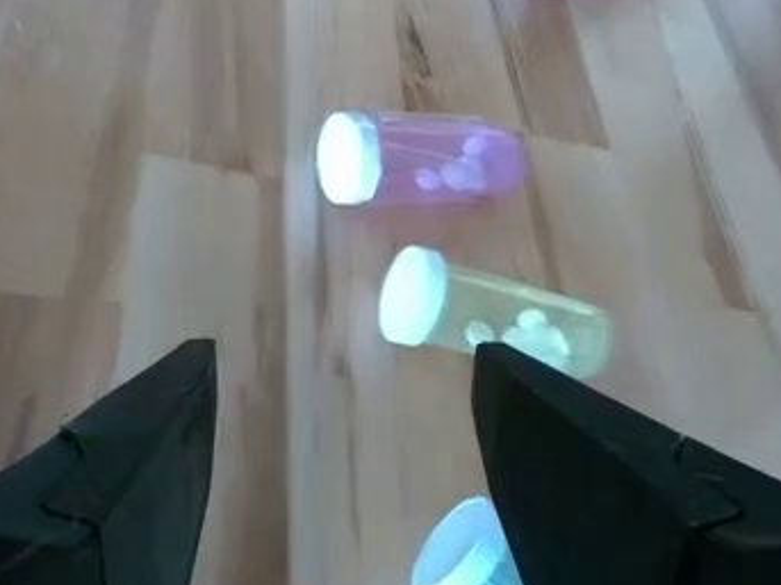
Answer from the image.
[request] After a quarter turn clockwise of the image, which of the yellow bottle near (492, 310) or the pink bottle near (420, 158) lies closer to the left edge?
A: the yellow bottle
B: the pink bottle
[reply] A
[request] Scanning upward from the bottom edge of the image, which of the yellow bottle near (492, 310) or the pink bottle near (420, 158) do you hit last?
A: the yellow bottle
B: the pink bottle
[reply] B
